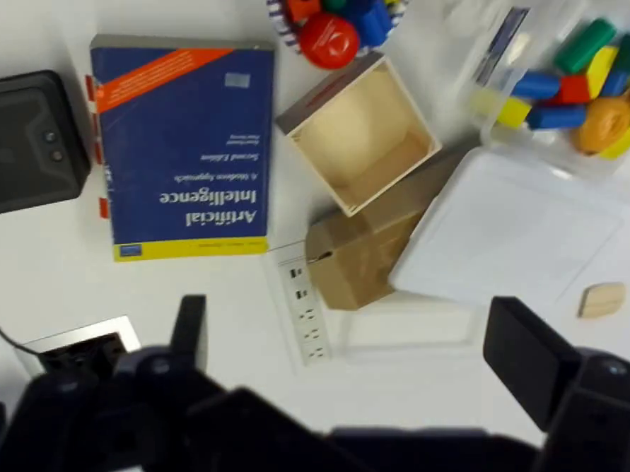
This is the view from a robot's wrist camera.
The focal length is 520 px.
Prompt: Give the depth of the power strip at column 307, row 311 relative to the camera. Answer in cm. Roughly is fine. Say it as you would aloud.
Response: seventy-six centimetres

Prompt: I'm about to grab the blue book at column 187, row 152. How wide is it, in cm? Roughly is fine. Say it as you would aloud.
Response: nineteen centimetres

Prompt: If you measured straight from the power strip at column 307, row 311 to the blue book at column 187, row 152 with a ruler, what would you get, in cm? Roughly is fine. Say it as you would aloud.
Response: thirty-one centimetres

Prompt: How much distance separates the camera from the blue book at column 187, row 152, in cm? Roughly is fine. Say it as you would aloud.
Response: fifty-seven centimetres

